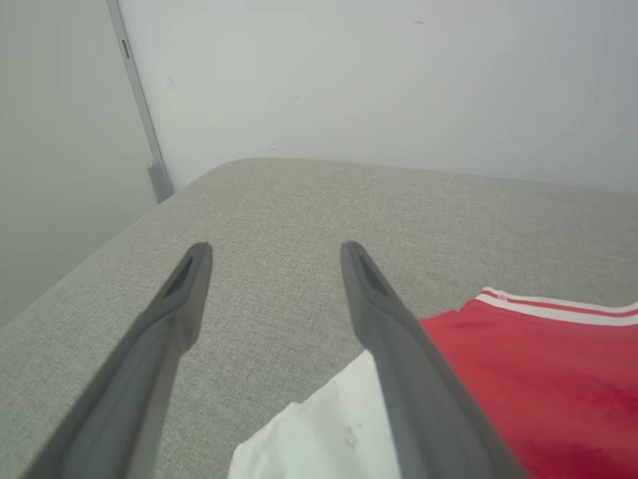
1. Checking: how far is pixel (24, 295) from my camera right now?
It's about 573 millimeters away.
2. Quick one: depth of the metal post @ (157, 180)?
Around 844 millimeters.
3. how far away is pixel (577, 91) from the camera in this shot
Pixel (577, 91) sits about 502 millimeters away.
